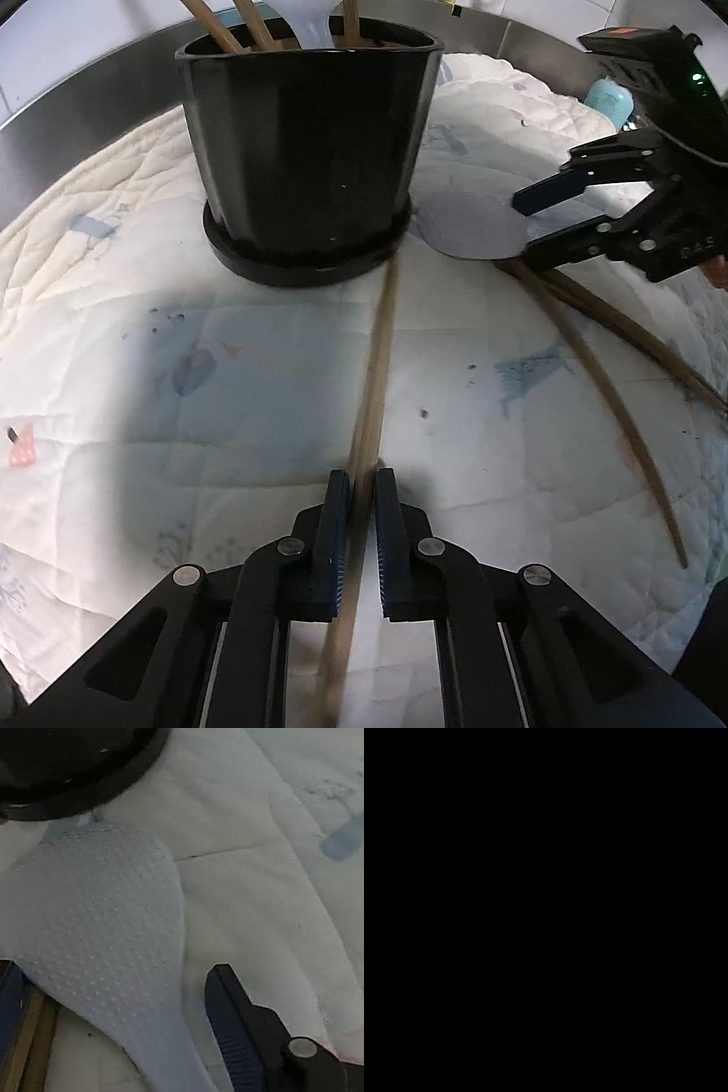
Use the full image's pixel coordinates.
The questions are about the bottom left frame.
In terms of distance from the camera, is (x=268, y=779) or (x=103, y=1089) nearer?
(x=103, y=1089)

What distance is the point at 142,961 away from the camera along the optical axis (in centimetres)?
12.9

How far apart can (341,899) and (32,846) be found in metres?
0.122

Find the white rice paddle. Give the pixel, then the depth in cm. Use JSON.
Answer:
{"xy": [97, 895], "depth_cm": 13.5}

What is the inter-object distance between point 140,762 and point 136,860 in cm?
4.3

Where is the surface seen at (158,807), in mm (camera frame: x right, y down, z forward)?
(-9, -41, 152)

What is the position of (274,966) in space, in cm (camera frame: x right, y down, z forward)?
(3.2, 1.9, 13.1)

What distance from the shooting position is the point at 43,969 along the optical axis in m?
0.124

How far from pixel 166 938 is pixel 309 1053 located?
66 millimetres

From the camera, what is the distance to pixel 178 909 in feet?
0.442

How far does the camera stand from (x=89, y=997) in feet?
0.403

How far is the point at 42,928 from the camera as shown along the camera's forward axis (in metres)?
0.129

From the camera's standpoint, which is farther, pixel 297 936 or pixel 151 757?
pixel 151 757

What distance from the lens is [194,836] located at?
14.7cm

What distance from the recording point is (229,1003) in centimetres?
10.2

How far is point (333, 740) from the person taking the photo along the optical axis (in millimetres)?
159

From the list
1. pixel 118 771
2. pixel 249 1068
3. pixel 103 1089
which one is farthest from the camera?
pixel 118 771

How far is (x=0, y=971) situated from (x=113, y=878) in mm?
52
